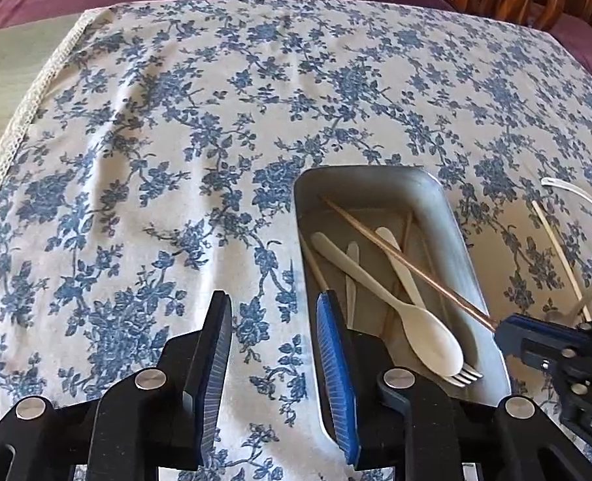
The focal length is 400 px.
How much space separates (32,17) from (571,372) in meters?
1.285

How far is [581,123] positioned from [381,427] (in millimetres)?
637

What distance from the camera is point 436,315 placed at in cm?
30.0

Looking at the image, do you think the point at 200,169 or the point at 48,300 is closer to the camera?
the point at 48,300

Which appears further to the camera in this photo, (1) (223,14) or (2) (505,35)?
(2) (505,35)

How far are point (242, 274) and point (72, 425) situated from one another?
0.786 ft

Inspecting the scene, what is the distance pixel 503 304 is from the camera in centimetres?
31.0

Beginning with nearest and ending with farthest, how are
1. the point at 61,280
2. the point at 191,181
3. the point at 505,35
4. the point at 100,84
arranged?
the point at 61,280 < the point at 191,181 < the point at 100,84 < the point at 505,35

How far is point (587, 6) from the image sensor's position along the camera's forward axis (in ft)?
3.733

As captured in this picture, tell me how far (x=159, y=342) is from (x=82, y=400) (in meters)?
0.074

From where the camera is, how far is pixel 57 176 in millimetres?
351

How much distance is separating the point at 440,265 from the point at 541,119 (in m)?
0.342

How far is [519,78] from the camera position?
0.538 m

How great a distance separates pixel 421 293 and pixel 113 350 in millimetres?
239

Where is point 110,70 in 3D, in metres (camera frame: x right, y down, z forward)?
(-0.248, -0.224, 0.463)

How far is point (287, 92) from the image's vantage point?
17.75 inches

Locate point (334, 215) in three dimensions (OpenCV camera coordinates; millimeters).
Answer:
(33, -21, 345)

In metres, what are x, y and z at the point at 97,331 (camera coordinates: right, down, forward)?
(-0.147, 0.071, 0.270)

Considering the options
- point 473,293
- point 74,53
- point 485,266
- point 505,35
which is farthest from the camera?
point 505,35

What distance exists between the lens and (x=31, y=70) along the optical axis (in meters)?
0.462

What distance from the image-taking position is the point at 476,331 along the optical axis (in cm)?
26.4

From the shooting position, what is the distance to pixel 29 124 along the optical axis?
391 mm
